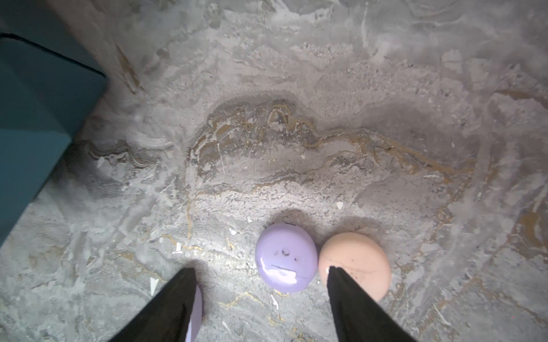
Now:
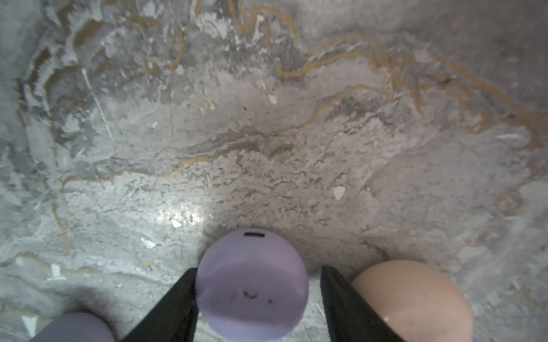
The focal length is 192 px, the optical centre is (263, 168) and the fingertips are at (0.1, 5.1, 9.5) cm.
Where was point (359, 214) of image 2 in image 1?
[353, 218]
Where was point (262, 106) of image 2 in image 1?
[297, 160]
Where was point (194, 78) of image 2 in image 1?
[266, 147]
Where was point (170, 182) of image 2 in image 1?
[249, 196]
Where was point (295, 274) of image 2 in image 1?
[309, 251]
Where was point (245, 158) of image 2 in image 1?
[288, 185]
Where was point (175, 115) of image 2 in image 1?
[256, 163]
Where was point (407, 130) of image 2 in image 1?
[373, 172]
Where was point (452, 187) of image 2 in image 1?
[405, 203]
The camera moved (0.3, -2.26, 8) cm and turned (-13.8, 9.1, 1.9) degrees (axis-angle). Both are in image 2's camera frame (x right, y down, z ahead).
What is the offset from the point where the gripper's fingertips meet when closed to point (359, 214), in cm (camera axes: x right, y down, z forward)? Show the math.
Same point in image 1: (353, 218)
Lens distortion: small
Corrected for the turn = (353, 218) rotated by (13.8, -9.1, -1.9) degrees = (317, 167)
Shift in y = 167 - 214 = -47 px
Pixels from centre = 167 - 168 = -1 px
Depth = (focal length * move down - pixels from centre * move ahead) / shift = (192 * (-2.26) - (-1) * 8) / (-47) = (-433.92 - (-8)) / (-47) = -425.92 / (-47) = 9.1 cm
Right of the camera ≈ 4.6 cm
Down from the camera ≈ 2.0 cm
Offset = (right, down, depth) - fingertips = (4.6, 2.0, 9.1) - (0.1, 5.1, 9.5) = (4.5, -3.1, -0.4) cm
Between the fingers? no
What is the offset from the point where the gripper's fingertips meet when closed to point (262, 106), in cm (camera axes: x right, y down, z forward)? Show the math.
Same point in image 1: (297, 160)
Lens distortion: small
Corrected for the turn = (297, 160) rotated by (13.8, -9.1, -1.9) degrees = (266, 112)
Shift in y = 112 - 106 = 6 px, too small to triangulate
Estimated depth ≈ 7.7 cm
Right of the camera ≈ 0.0 cm
Down from the camera ≈ -2.3 cm
Offset = (right, down, depth) - fingertips = (0.0, -2.3, 7.7) - (0.1, 5.1, 9.5) = (-0.1, -7.4, -1.8) cm
Between the fingers? no
